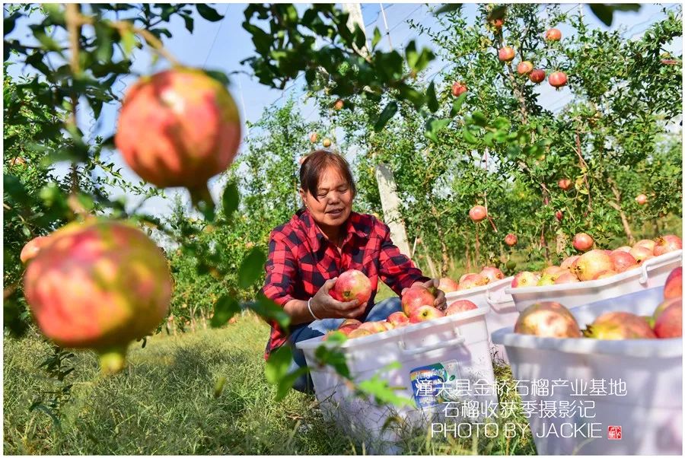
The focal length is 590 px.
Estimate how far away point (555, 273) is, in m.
2.48
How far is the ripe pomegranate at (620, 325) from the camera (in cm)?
112.2
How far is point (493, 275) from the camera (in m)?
3.00
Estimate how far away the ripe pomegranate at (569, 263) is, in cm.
258.2
